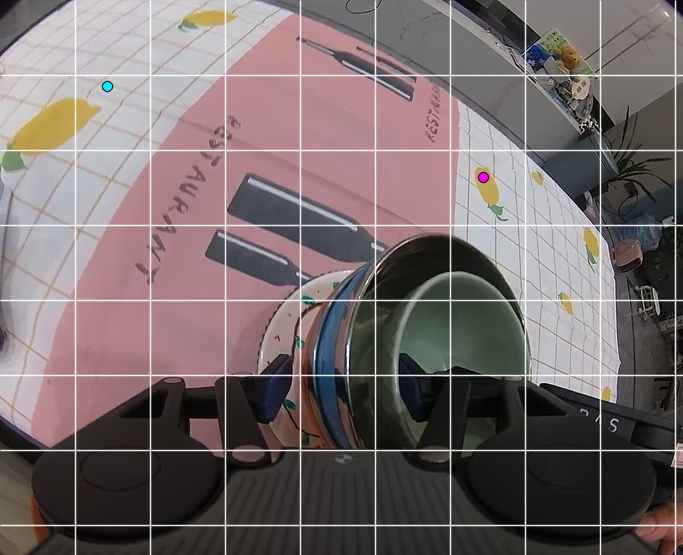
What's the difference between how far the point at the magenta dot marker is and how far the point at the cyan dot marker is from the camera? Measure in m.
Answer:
0.180 m
